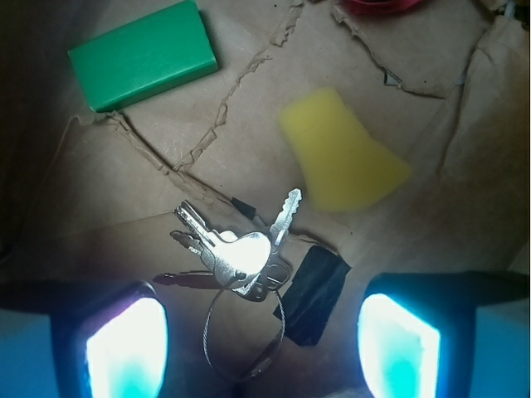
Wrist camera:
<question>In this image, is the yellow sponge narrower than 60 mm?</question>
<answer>Yes.</answer>
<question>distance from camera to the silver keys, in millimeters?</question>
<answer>Depth: 134 mm.</answer>
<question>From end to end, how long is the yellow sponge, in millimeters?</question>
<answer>Around 55 mm, longest side.</answer>
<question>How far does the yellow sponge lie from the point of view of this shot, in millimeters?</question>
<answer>Maybe 112 mm.</answer>
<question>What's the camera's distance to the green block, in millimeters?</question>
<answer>Somewhere near 117 mm.</answer>
